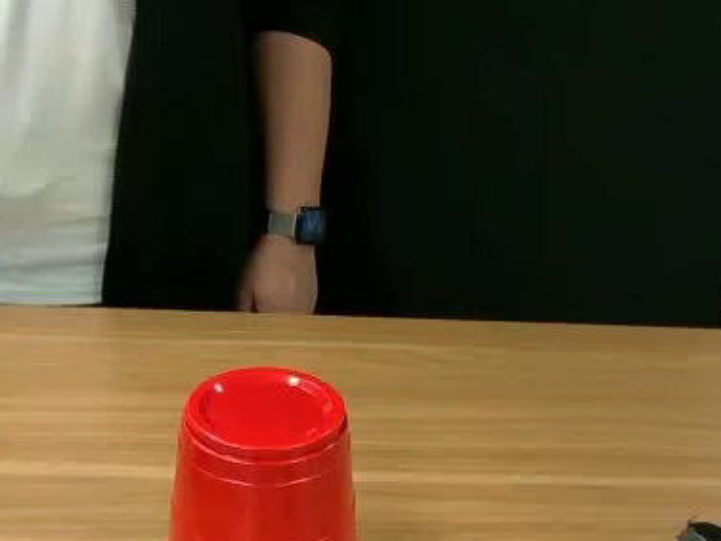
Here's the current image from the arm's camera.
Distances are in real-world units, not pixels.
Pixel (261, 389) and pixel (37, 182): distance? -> roughly 44.1 cm
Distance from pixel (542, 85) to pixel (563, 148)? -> Somewhere around 8.5 cm.
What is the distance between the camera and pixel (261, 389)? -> Looks like 28.3 cm.
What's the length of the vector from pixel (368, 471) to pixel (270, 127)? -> Around 37.7 cm, point to point.
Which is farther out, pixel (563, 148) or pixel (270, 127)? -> Pixel (563, 148), I'd say.
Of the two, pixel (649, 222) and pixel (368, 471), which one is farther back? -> Pixel (649, 222) lies farther out.
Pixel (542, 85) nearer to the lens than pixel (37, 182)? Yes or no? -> no
